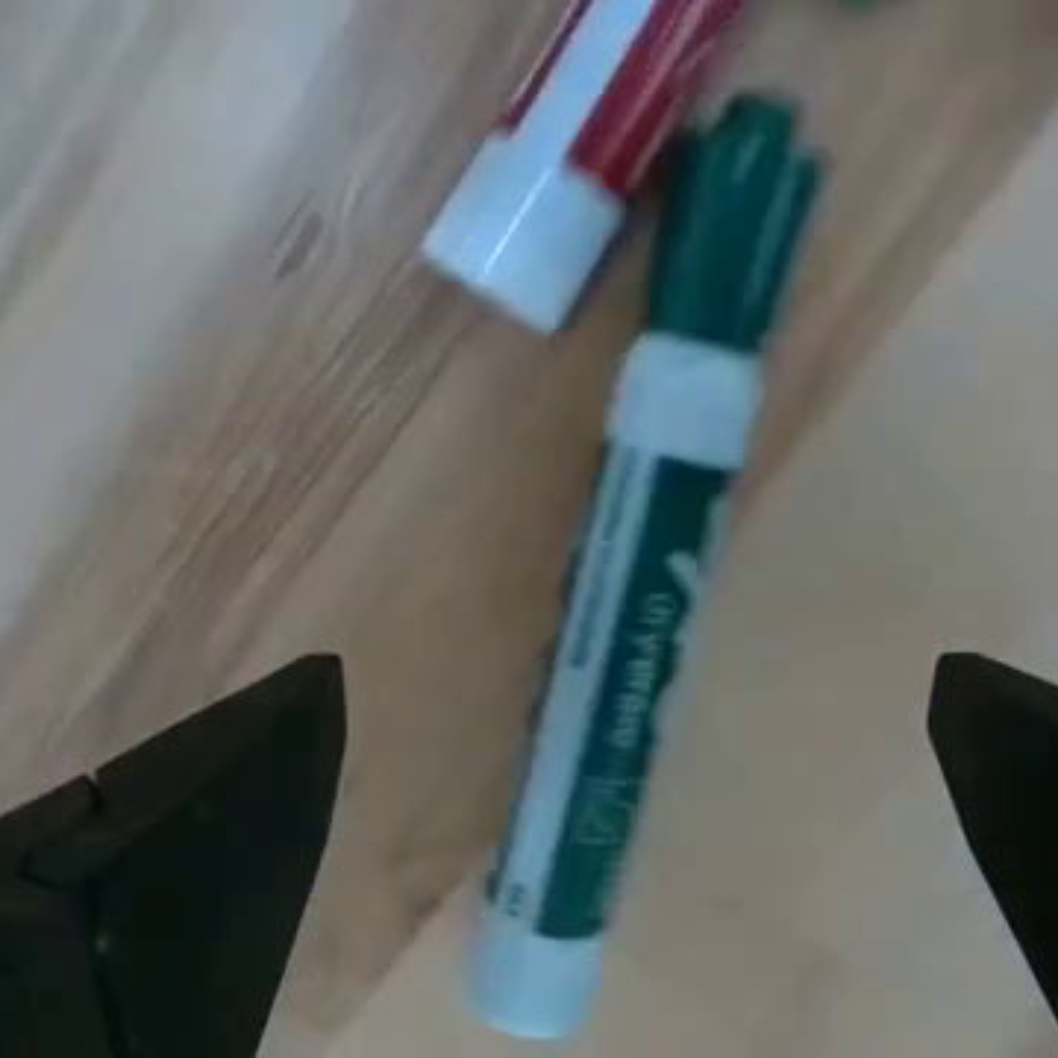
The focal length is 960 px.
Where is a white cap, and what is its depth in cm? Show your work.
Position in the image: (527, 221)
Edge pixels: (457, 189), (591, 269)
Size in the image = sqrt((591 - 457)^2 + (269 - 189)^2) = 156 px
True size: about 1.7 cm
Depth = focal length * true size / size in the image = 960 * 1.7 / 156 = 10.5 cm
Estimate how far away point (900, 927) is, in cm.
14.3
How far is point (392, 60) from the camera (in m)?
0.111
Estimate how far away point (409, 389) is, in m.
0.120
